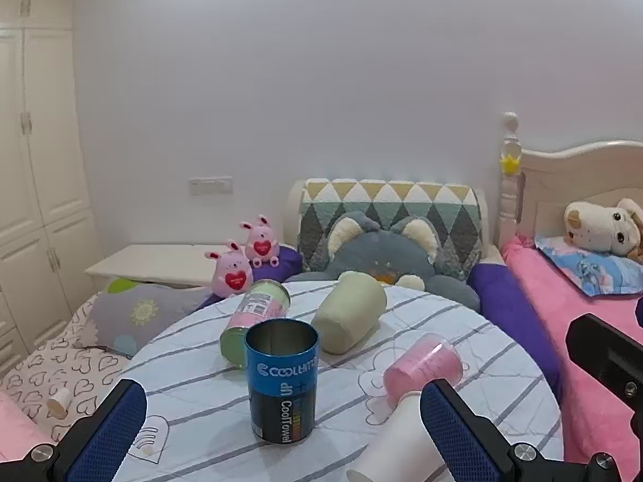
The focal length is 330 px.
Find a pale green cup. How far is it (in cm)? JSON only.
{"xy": [351, 312], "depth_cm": 39.8}
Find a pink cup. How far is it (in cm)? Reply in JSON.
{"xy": [424, 368], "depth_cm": 29.2}
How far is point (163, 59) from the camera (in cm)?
122.9
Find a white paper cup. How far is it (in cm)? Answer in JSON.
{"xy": [394, 457], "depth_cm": 20.9}
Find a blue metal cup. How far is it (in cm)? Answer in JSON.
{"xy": [283, 382], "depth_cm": 25.7}
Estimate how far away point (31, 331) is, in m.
1.439
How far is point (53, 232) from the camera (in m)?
1.548
